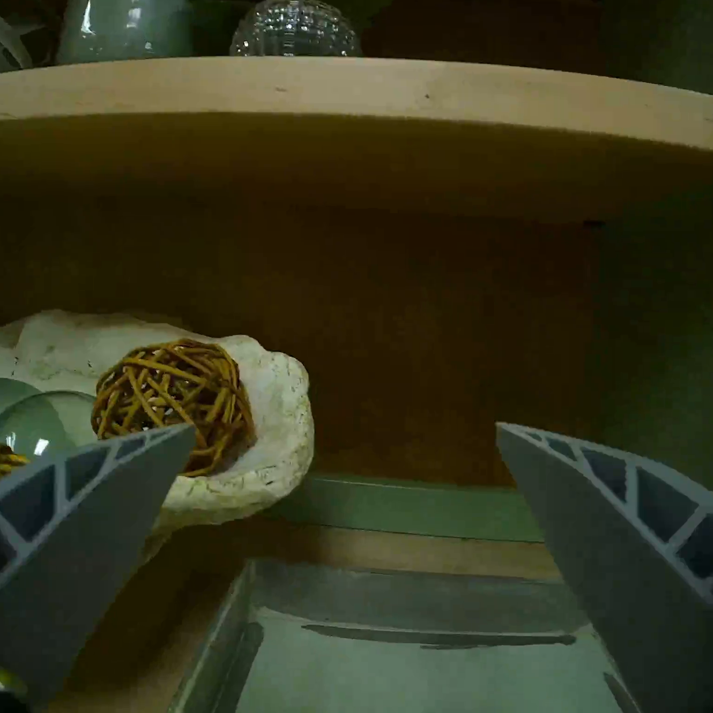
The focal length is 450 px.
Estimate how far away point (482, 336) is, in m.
0.47
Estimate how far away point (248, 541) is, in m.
0.43
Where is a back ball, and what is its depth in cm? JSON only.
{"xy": [173, 397], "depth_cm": 21.9}
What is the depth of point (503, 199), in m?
0.37
